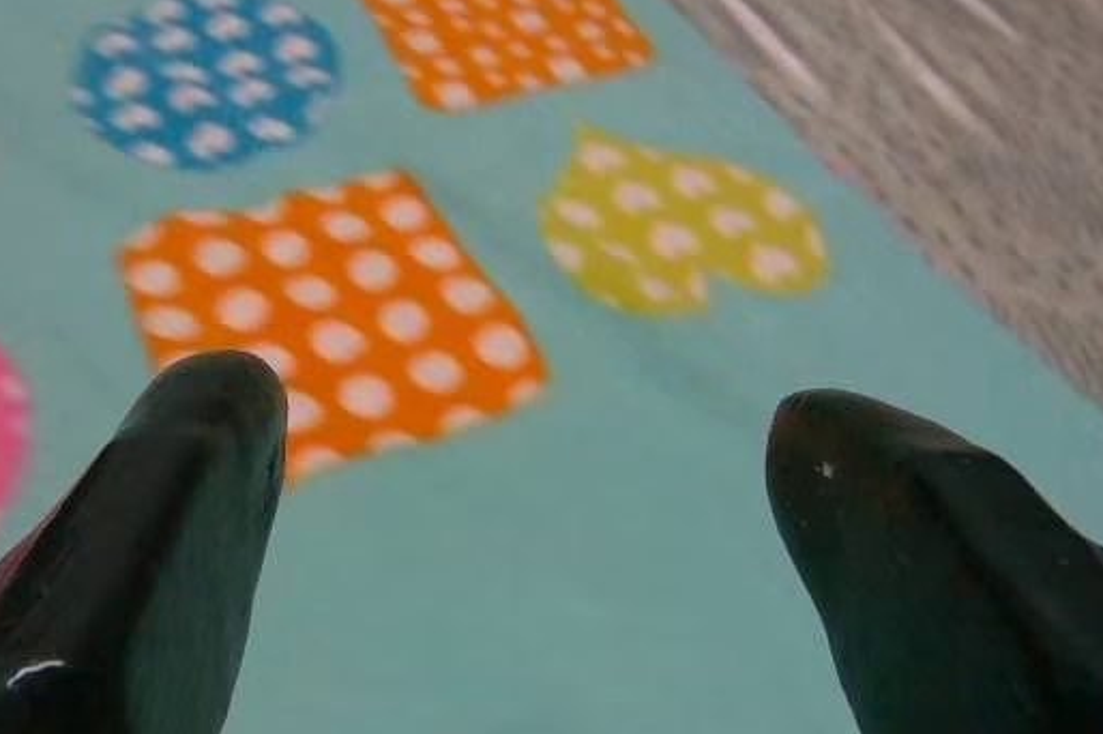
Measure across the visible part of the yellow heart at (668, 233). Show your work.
True size: about 12.3 cm
Endpoints: (544, 201), (824, 274)
Apparent size = sqrt((824 - 544)^2 + (274 - 201)^2) = 289 px
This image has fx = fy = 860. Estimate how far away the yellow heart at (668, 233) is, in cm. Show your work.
Depth = focal length * true size / apparent size = 860 * 12.3 / 289 = 36.6 cm
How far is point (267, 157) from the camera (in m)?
0.387
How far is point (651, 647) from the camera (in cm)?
25.8
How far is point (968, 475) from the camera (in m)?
0.073
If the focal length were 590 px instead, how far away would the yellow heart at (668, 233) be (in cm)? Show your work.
Depth = focal length * true size / apparent size = 590 * 12.3 / 289 = 25.1 cm
